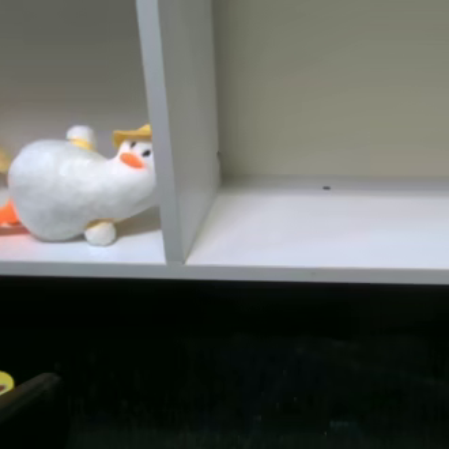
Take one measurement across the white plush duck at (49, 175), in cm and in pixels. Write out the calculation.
Real size ~ 7.3 cm
Edges: (49, 141), (51, 240)
Size in the image = sqrt((51 - 49)**2 + (240 - 141)**2) = 99 px
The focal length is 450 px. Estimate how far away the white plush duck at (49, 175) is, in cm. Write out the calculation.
Distance = focal length * real size / size in the image = 450 * 7.3 / 99 = 33.2 cm
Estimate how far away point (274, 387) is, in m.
0.335
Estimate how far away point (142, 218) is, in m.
0.374
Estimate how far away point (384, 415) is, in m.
0.310
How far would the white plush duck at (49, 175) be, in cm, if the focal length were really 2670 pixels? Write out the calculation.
Distance = focal length * real size / size in the image = 2670 * 7.3 / 99 = 196.9 cm
